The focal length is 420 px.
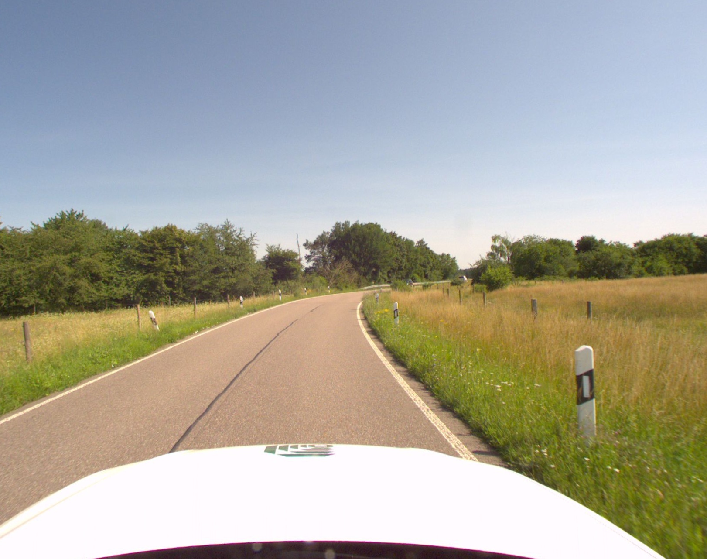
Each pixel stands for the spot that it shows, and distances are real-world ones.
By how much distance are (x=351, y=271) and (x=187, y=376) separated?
69035 mm

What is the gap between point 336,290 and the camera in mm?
57503

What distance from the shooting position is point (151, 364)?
840 cm

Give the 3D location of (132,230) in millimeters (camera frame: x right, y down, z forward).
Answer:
(-27650, -6109, 49393)

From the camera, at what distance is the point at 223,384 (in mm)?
6331

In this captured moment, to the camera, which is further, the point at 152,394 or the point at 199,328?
the point at 199,328

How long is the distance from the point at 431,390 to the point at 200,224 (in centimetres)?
5335

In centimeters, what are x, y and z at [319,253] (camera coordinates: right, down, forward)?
(-686, -476, 7837)

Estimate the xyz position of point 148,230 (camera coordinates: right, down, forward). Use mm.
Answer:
(-25622, -6037, 49370)

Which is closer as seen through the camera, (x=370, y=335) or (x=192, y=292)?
(x=370, y=335)

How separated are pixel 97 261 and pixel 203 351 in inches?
1524

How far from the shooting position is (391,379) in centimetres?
695

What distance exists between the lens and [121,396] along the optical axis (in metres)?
5.81

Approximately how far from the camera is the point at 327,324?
16201mm

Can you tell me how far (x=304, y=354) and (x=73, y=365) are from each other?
4.61 metres

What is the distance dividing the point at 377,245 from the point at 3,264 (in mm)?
55076

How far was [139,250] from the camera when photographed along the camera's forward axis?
4673 cm

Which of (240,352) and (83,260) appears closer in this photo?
(240,352)

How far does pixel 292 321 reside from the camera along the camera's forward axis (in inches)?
680

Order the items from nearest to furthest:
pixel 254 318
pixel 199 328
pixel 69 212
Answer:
pixel 199 328
pixel 254 318
pixel 69 212

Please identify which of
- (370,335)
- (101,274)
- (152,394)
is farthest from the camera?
(101,274)

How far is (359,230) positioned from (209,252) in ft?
118

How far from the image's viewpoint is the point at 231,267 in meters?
48.7
